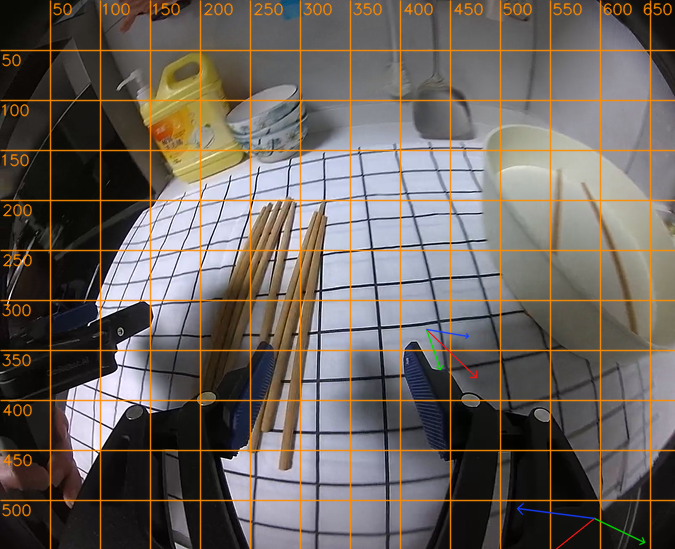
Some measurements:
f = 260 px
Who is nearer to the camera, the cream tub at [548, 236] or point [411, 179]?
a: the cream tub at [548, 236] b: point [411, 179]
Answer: a: the cream tub at [548, 236]
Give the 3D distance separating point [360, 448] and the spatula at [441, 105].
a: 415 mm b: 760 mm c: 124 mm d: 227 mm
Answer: a: 415 mm
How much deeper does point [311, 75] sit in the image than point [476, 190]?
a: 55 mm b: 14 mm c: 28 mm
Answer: a: 55 mm
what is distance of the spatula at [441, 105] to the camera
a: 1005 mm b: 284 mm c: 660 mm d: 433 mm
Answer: b: 284 mm
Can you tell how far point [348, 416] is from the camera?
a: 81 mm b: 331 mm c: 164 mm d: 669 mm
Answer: c: 164 mm
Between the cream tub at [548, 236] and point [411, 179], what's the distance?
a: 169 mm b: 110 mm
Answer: a: 169 mm
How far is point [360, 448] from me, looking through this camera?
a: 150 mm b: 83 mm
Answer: a: 150 mm
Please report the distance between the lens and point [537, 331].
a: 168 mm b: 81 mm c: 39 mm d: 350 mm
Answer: a: 168 mm
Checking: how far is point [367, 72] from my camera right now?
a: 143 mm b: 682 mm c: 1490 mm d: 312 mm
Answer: d: 312 mm
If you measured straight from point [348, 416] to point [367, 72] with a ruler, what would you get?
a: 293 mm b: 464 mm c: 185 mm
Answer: b: 464 mm
